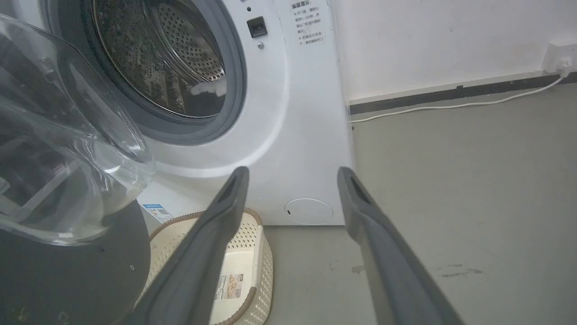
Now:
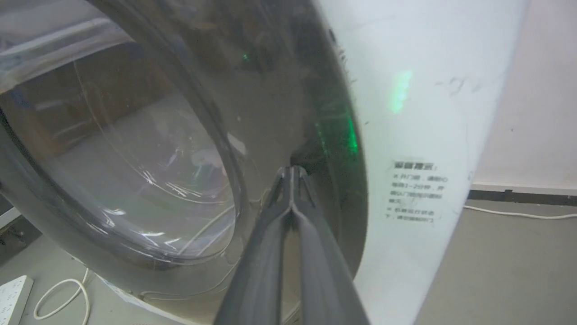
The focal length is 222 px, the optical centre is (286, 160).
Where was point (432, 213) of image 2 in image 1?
[320, 33]
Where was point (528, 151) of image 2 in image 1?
[469, 47]
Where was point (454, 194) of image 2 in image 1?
[325, 16]
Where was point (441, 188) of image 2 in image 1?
[317, 14]
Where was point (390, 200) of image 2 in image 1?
[298, 31]
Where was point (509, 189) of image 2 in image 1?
[460, 85]
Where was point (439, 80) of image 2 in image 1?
out of view
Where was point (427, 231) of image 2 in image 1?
[323, 48]
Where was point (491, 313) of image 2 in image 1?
[442, 173]
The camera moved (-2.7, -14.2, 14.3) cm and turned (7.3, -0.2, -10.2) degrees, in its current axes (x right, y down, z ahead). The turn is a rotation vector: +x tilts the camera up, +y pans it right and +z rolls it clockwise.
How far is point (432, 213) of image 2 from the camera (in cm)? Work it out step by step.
Match in image 1: (320, 33)
Lens distortion: small
Corrected for the turn = (320, 33) rotated by (-7.3, 0.2, 10.2) degrees = (337, 75)
Disparity in y = 75 - 213 = -138 px
Pixels from centre = 75 - 160 = -85 px
Depth = (focal length * move down - pixels from centre * move ahead) / disparity = (222 * (-14.2) - (-85) * 14.3) / (-138) = (-3152.4 - (-1215.5)) / (-138) = -1936.9 / (-138) = 14.0 cm
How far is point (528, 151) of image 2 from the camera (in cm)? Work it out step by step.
Match in image 1: (469, 47)
Lens distortion: too large to triangulate
Estimated depth ~ 57.6 cm
